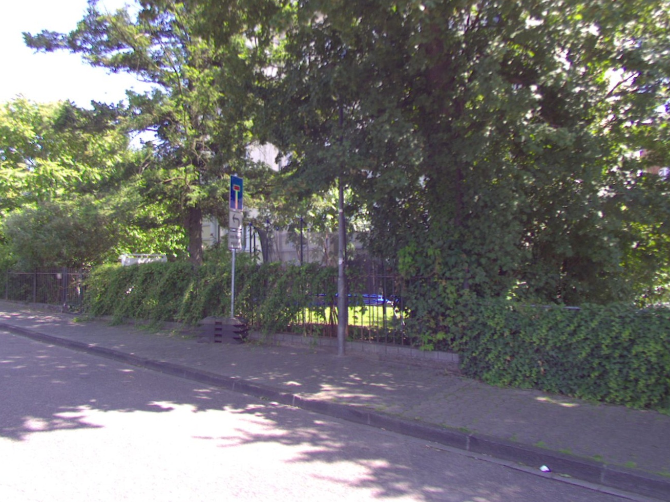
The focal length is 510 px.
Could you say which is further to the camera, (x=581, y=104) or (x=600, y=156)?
(x=600, y=156)

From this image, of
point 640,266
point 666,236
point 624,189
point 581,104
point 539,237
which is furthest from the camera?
point 666,236

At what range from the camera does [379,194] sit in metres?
6.59

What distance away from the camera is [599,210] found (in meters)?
7.06

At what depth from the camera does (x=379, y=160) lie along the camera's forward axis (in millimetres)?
6407

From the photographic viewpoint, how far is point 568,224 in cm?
736

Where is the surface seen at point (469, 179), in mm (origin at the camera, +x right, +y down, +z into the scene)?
(1750, -913, 6864)

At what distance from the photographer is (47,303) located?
577 inches

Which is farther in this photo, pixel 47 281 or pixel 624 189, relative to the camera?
pixel 47 281

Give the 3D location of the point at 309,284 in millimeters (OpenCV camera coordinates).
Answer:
(-454, 549, 8651)

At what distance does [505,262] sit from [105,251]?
14054 mm

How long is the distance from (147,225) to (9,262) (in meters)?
5.61

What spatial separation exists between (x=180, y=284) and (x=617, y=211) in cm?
784

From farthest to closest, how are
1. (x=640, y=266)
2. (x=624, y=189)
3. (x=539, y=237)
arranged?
1. (x=640, y=266)
2. (x=539, y=237)
3. (x=624, y=189)

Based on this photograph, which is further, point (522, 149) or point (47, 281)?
point (47, 281)

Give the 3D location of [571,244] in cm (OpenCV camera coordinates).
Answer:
(322, -9, 731)

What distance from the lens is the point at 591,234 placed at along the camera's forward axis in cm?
805

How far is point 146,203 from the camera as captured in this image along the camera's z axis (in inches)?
493

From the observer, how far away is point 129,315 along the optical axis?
11.3 m

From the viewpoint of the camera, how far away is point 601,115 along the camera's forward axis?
22.6ft

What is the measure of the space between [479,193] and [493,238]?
0.62 metres

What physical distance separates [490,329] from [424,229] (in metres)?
1.81

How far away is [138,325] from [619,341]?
9102 mm
